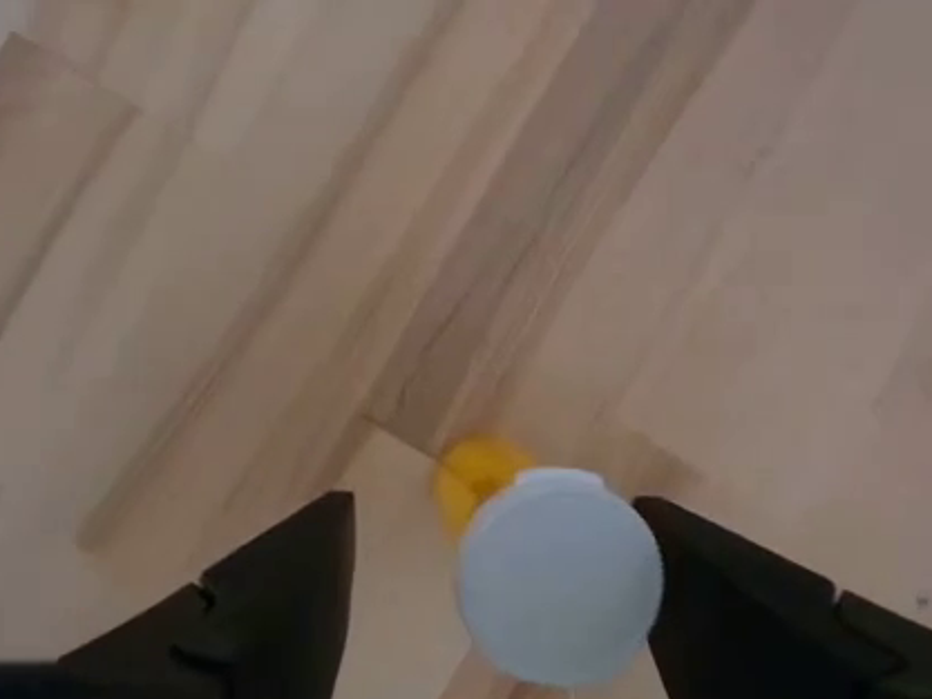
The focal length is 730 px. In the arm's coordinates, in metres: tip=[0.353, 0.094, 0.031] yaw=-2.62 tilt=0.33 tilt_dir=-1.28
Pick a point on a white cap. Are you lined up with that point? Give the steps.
White cap: at (559, 559)
Spot straight below the gripper: (504, 536)
Error right in the image ≈ 0.004 m
Error up in the image ≈ 0.000 m
Image right, in the arm's axes = (cos(yaw), sin(yaw)) = (cos(-2.62), sin(-2.62)) = (-0.867, -0.498)
Image up, in the arm's axes = (-sin(yaw), cos(yaw)) = (0.498, -0.867)
Move = error right · image right + error up · image up = 0.004 · (-0.867, -0.498) + 0.000 · (0.498, -0.867) = (-0.003, -0.002) m
Goal = tip + move = (0.353, 0.094) + (-0.003, -0.002) = (0.350, 0.092) m
Distance to move = √((-0.003)² + (-0.002)²) = 0.004 m
Lined up (within 0.02 m)? 0.004 < 0.02, so yes
